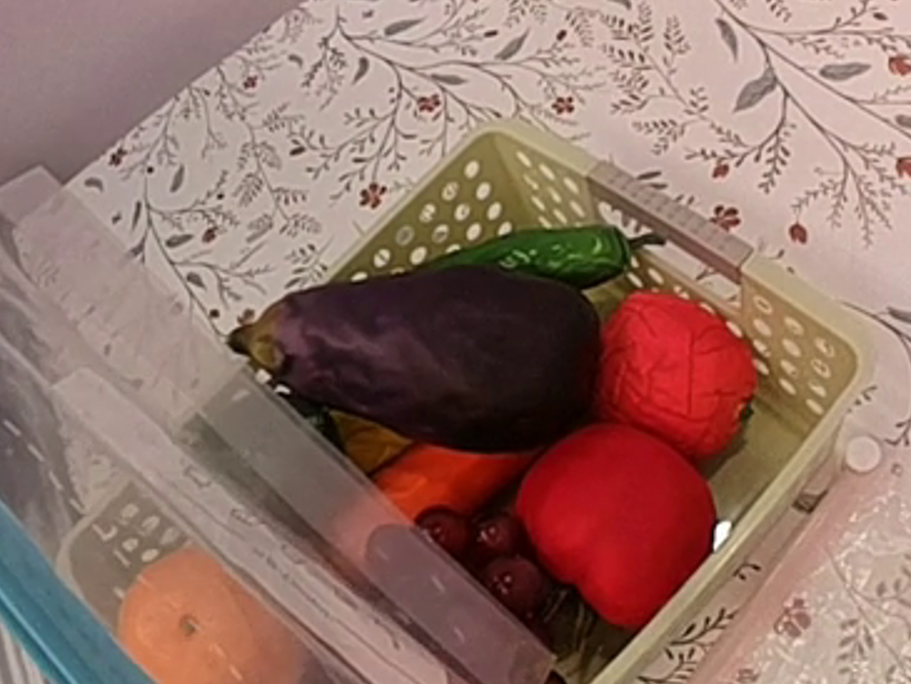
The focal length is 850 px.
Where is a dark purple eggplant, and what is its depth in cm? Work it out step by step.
Pixel: (472, 358)
Edges: (255, 359), (595, 359)
Size in the image = 595 - 255 = 340 px
Actual size ~ 13.4 cm
Distance = focal length * actual size / size in the image = 850 * 13.4 / 340 = 33.5 cm
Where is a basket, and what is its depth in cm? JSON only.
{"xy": [512, 175], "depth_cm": 39.6}
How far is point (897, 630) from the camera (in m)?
0.270
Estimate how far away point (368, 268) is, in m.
0.383
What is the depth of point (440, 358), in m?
0.310
